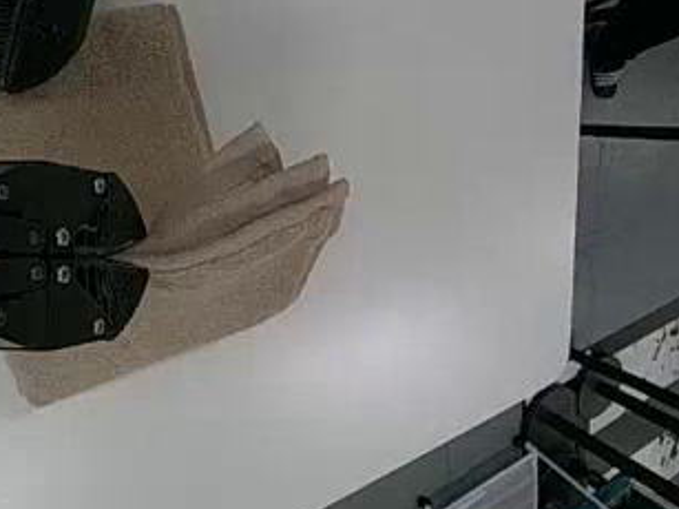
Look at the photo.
more distant: the spot at pixel (640, 242) or the spot at pixel (102, 474)	The spot at pixel (640, 242)
the spot at pixel (439, 452) range from camera	1.847 meters
distance camera to the spot at pixel (545, 200)	0.535 meters
camera proximity the spot at pixel (215, 52) vs the spot at pixel (677, 364)	The spot at pixel (215, 52)
